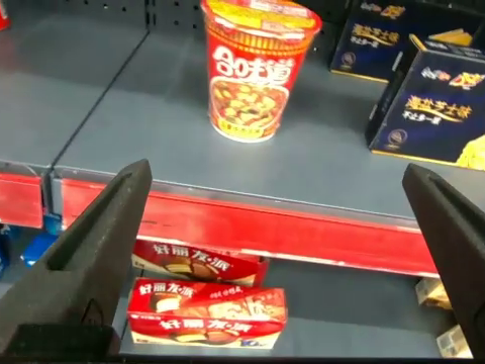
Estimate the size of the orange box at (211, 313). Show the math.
Real span: about 25.0 cm
Opposite edges: (128, 310), (286, 317)
Apparent span = sqrt((286 - 128)^2 + (317 - 310)^2) = 158 px
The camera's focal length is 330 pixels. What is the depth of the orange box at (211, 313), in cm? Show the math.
Distance = focal length * real span / apparent span = 330 * 25.0 / 158 = 52.2 cm
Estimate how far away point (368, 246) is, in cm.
28.5
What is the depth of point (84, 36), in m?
0.419
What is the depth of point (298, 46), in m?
0.252
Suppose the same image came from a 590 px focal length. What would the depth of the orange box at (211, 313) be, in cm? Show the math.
Distance = focal length * real span / apparent span = 590 * 25.0 / 158 = 93.4 cm
